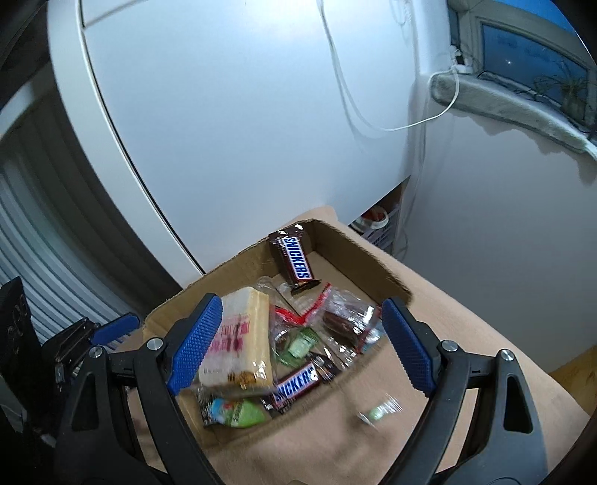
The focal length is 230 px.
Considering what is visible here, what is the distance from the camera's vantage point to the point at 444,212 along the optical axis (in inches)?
24.04

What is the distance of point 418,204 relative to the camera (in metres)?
0.691

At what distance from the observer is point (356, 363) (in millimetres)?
158

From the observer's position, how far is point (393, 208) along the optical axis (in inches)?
29.12

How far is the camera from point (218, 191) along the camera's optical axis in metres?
0.290

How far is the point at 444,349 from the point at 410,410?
173 millimetres

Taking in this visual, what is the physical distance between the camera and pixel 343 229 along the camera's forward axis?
1.216 feet

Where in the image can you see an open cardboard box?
(372, 253)

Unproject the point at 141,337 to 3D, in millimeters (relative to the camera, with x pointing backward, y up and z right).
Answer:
(-269, -159, -249)

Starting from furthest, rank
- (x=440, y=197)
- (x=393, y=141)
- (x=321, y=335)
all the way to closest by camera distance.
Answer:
(x=440, y=197) → (x=393, y=141) → (x=321, y=335)

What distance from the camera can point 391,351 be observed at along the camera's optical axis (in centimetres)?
21.1

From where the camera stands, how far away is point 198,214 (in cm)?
28.6

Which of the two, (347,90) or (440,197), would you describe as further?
(440,197)

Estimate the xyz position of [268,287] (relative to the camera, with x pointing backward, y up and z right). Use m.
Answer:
(-0.290, -0.067, -0.041)

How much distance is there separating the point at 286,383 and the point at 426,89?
64.8 cm

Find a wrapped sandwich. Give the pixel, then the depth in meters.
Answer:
(242, 336), 0.191 meters

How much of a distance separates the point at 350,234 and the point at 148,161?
0.304 m

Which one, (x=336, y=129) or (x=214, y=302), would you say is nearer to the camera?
(x=214, y=302)

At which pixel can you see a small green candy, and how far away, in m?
[378, 412], 0.167 m

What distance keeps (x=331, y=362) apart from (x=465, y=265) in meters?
0.671
